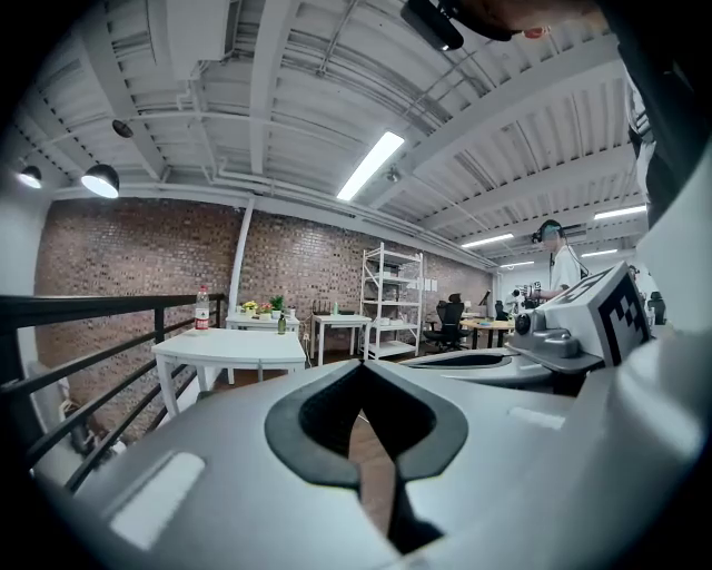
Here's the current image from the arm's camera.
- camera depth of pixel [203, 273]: 1.65 metres
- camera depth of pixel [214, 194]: 1.68 metres
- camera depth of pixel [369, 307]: 2.60 metres
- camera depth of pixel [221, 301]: 1.74 metres
